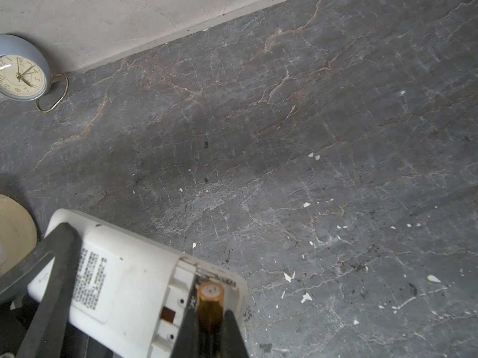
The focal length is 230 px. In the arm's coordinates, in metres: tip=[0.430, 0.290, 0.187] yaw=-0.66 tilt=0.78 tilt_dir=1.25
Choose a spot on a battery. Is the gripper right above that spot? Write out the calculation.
Battery: pixel (209, 304)
Where the gripper would land: (209, 321)
Error right in the image: about 0.004 m
Error up in the image: about 0.008 m
Image right, in the arm's axes = (cos(yaw), sin(yaw)) = (cos(-0.66), sin(-0.66)) = (0.790, -0.613)
Image up, in the arm's axes = (-sin(yaw), cos(yaw)) = (0.613, 0.790)
Move = error right * image right + error up * image up = 0.004 * (0.790, -0.613) + 0.008 * (0.613, 0.790) = (0.008, 0.004) m
Goal = tip + move = (0.430, 0.290) + (0.008, 0.004) = (0.438, 0.294) m
Distance to move = sqrt(0.008^2 + 0.004^2) = 0.009 m
Lined up (within 0.02 m)? 0.009 < 0.02, so yes
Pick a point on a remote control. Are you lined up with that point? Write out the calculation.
Remote control: pixel (125, 278)
Where the gripper would land: (209, 321)
Error right in the image: about -0.049 m
Error up in the image: about 0.014 m
Image right, in the arm's axes = (cos(yaw), sin(yaw)) = (cos(-0.66), sin(-0.66)) = (0.790, -0.613)
Image up, in the arm's axes = (-sin(yaw), cos(yaw)) = (0.613, 0.790)
Move = error right * image right + error up * image up = -0.049 * (0.790, -0.613) + 0.014 * (0.613, 0.790) = (-0.030, 0.041) m
Goal = tip + move = (0.430, 0.290) + (-0.030, 0.041) = (0.400, 0.331) m
Distance to move = sqrt((-0.030)^2 + 0.041^2) = 0.051 m
Lined up (within 0.02 m)? 0.051 >= 0.02, so no
